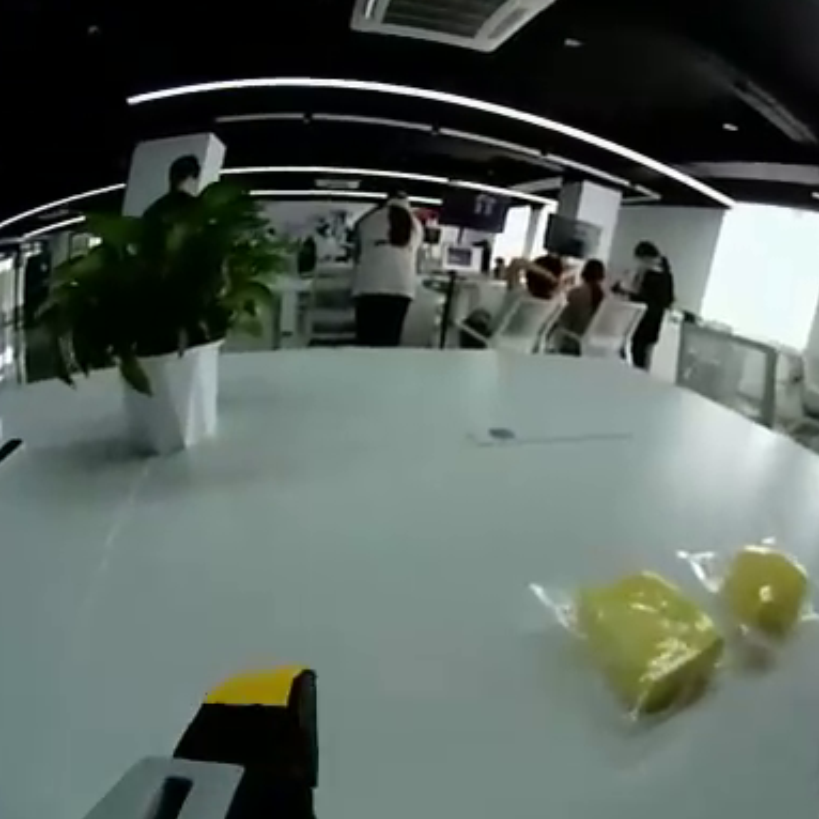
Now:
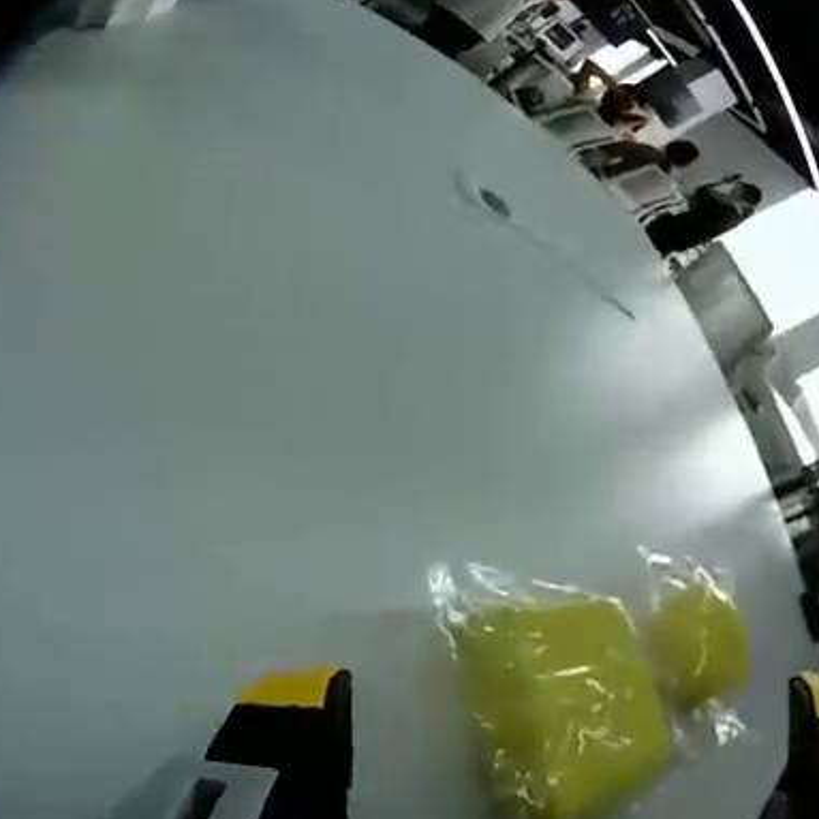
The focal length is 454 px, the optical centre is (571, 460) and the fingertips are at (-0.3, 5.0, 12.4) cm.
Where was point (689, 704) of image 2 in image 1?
[771, 625]
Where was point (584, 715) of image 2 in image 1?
[662, 639]
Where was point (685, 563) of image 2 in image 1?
[732, 550]
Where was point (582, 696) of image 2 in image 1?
[655, 629]
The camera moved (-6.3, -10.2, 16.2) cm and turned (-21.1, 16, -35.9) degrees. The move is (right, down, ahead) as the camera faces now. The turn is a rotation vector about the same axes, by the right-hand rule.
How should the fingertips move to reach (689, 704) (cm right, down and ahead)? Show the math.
Match in image 1: (771, 625)
Lens distortion: noticeable, but triangulation still works here
With the camera's turn undone = (771, 625) rotated by (21.1, -16, 35.9) degrees = (562, 493)
Shift in y = 493 − 704 = -211 px
Pixels from centre = 493 − 460 = 33 px
Depth = (focal length × move down − pixels from centre × move ahead) / shift = (454 × (-10.2) − 33 × 16.2) / (-211) = (-4630.8 − 534.6) / (-211) = -5165.4 / (-211) = 24.5 cm
Right of the camera ≈ 7.3 cm
Down from the camera ≈ 15.1 cm
From the fingertips = (right, down, depth) − fingertips = (7.3, 15.1, 24.5) − (-0.3, 5.0, 12.4) = (7.6, 10.1, 12.1) cm
Between the fingers? no
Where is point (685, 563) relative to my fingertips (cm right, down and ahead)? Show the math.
Match in image 1: (732, 550)
Lens distortion: too large to triangulate
Depth ≈ 35.7 cm
Right of the camera ≈ 9.3 cm
Down from the camera ≈ 8.4 cm
From the fingertips = (right, down, depth) − fingertips = (9.3, 8.4, 35.7) − (-0.3, 5.0, 12.4) = (9.6, 3.4, 23.3) cm
Between the fingers? no
